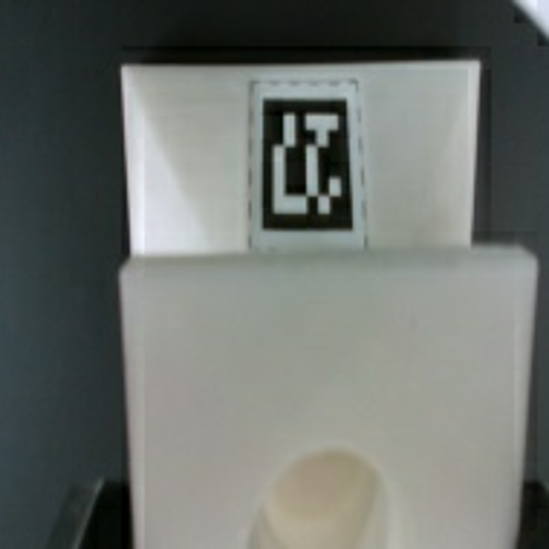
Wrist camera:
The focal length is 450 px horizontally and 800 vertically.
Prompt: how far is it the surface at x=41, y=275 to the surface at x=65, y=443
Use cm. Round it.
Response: about 3 cm

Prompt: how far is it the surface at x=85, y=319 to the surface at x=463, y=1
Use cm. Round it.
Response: about 11 cm

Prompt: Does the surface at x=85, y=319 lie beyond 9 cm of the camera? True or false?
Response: true

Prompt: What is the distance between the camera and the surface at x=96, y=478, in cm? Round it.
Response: about 13 cm

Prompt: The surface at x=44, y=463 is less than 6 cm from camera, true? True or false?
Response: false

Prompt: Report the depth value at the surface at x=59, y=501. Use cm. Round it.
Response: about 14 cm

